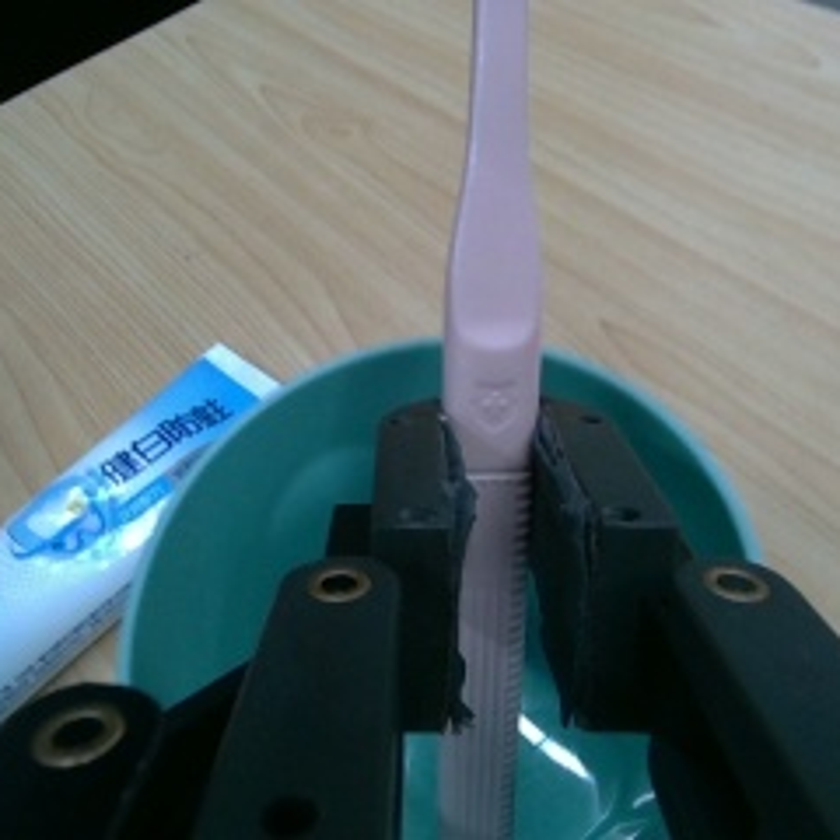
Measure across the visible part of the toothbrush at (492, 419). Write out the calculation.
Actual span ≈ 1.0 cm
Edge pixels: (448, 418), (532, 421)
Span in the image = √((532 − 448)² + (421 − 418)²) = 84 px
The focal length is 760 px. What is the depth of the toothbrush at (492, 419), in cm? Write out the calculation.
Distance from the camera = focal length × actual span ÷ span in the image = 760 × 1.0 ÷ 84 = 9.0 cm
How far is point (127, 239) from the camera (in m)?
0.312
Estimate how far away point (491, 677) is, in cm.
10.2
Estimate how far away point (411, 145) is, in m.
0.322
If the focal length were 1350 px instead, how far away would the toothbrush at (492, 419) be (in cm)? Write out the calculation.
Distance from the camera = focal length × actual span ÷ span in the image = 1350 × 1.0 ÷ 84 = 16.1 cm
